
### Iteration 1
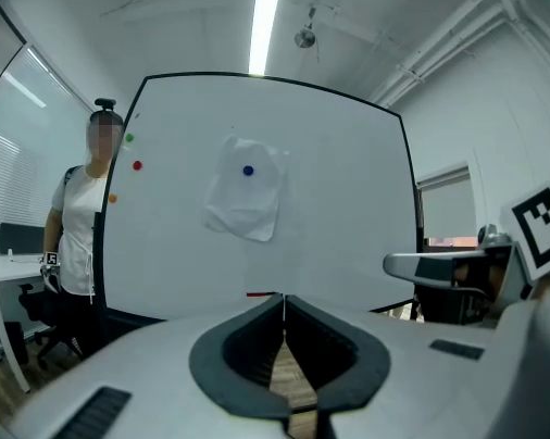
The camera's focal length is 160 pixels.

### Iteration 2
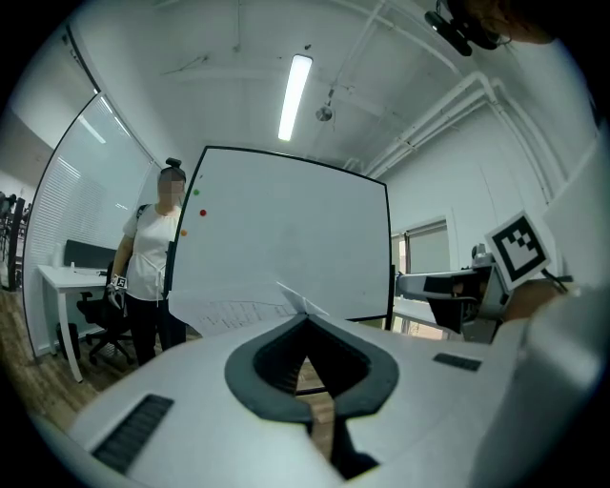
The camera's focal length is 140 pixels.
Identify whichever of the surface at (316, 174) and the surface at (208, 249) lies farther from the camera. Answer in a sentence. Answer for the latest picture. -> It's the surface at (316, 174).
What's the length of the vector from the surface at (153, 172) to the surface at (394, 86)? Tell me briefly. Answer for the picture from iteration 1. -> Best guess: 97.5 inches.
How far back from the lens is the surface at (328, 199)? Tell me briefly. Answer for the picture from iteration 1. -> 20.0 inches from the camera.
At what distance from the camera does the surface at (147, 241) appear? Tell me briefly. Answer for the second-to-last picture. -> Around 16.5 inches.
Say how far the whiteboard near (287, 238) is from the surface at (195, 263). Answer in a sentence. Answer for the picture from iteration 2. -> That's roughly 17.6 inches.
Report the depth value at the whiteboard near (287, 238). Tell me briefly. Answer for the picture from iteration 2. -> Roughly 26.9 inches.
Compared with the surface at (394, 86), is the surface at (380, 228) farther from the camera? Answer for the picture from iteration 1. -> Nope.
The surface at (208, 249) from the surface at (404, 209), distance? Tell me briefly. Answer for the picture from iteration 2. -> approx 100.7 inches
